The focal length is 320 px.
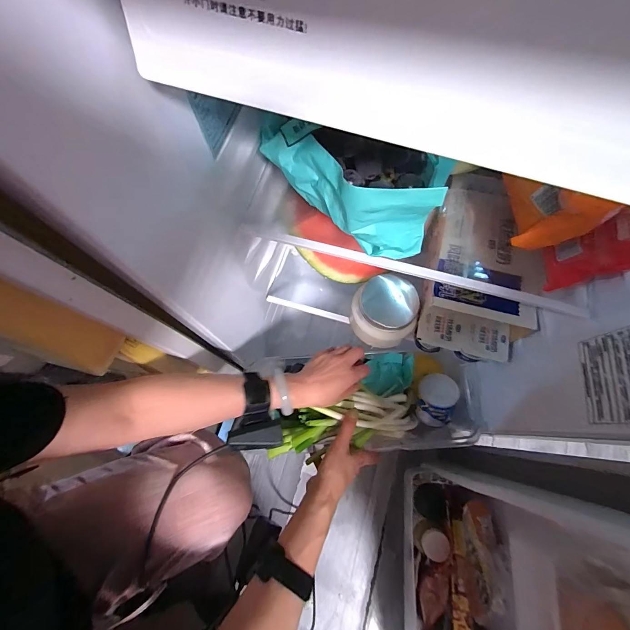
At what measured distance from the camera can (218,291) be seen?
38.1cm

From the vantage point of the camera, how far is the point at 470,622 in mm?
426

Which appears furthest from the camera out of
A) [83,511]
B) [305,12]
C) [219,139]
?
[83,511]

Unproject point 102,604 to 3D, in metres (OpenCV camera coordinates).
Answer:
(-0.264, 0.360, 0.396)

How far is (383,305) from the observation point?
1.461ft

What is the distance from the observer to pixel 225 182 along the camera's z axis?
30.8cm

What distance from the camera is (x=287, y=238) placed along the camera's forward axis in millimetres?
356

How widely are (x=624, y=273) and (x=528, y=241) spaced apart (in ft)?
0.267

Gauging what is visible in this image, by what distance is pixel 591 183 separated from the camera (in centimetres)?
14.8

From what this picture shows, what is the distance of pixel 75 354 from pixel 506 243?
510 millimetres

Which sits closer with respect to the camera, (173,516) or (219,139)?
(219,139)

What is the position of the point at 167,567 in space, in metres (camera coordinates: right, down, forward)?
(-0.179, 0.304, 0.384)

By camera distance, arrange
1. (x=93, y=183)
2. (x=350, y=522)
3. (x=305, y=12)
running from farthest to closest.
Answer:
(x=350, y=522)
(x=93, y=183)
(x=305, y=12)

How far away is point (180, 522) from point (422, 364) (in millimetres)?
479

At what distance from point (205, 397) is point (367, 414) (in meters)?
0.259

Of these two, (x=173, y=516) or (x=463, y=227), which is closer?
(x=173, y=516)

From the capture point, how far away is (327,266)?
45.5cm

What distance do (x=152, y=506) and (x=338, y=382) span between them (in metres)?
0.273

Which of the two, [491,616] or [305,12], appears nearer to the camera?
[305,12]

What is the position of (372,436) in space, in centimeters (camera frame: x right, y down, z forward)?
(9.2, 19.4, 50.7)

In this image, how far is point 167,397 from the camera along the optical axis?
1.205 feet

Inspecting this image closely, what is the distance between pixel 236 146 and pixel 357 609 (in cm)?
81.9

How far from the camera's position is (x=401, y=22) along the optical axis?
0.131 metres
